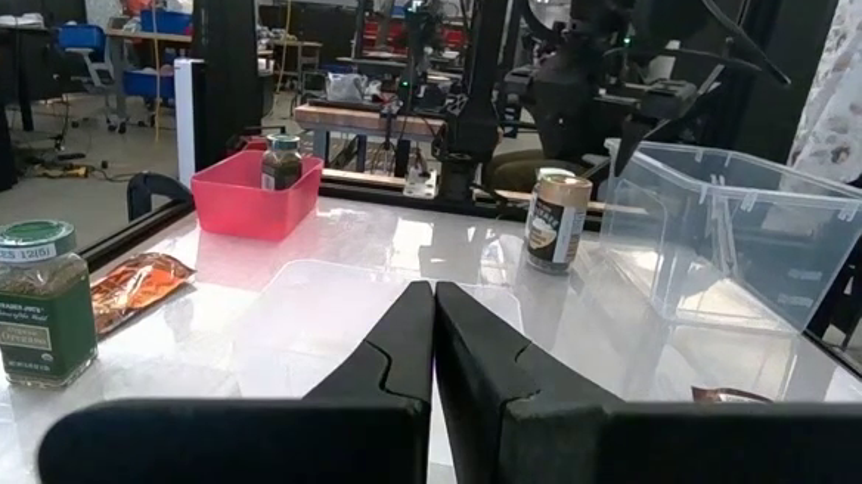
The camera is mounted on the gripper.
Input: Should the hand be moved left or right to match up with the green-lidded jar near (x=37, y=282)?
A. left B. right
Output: A
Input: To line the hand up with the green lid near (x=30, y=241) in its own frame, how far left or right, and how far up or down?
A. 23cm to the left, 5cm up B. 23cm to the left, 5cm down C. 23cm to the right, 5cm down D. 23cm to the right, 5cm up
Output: B
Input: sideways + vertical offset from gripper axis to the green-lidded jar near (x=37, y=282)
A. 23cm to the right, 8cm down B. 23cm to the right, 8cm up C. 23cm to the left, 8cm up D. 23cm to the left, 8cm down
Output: D
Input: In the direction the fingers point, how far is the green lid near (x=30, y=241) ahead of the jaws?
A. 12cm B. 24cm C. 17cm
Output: C
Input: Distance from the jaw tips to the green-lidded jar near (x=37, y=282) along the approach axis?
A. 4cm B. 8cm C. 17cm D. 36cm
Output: C
